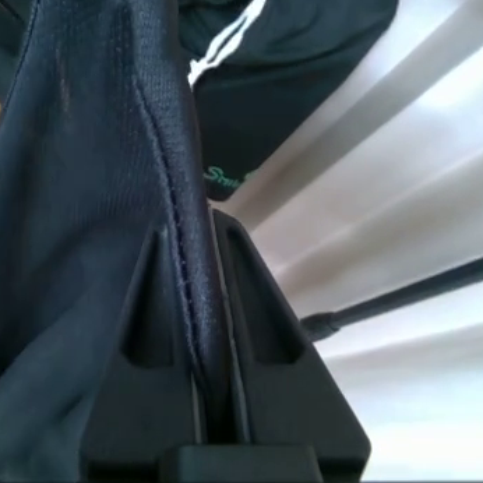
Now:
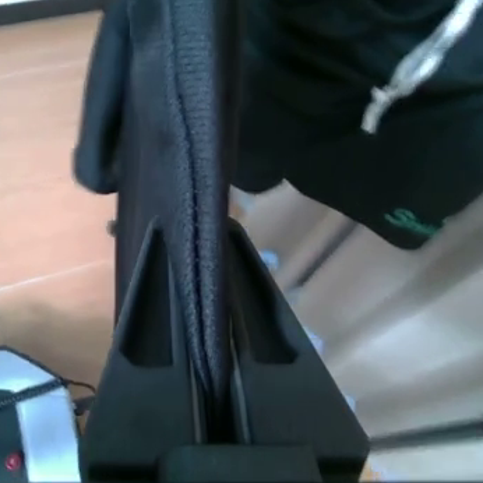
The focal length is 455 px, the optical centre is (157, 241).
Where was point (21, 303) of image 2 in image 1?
out of view
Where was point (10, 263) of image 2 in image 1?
out of view
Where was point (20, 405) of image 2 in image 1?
out of view
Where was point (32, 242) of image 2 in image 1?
out of view
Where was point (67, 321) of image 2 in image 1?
out of view
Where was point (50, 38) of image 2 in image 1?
out of view
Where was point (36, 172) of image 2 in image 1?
out of view
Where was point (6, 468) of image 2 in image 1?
out of view
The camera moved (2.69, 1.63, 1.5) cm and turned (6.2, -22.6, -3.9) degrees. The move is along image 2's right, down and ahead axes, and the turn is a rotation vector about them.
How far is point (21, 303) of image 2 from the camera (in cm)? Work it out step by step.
In image 1: out of view, so can't triangulate
Depth: about 119.5 cm
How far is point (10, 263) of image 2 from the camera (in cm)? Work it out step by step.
In image 1: out of view, so can't triangulate
Depth: about 124.1 cm
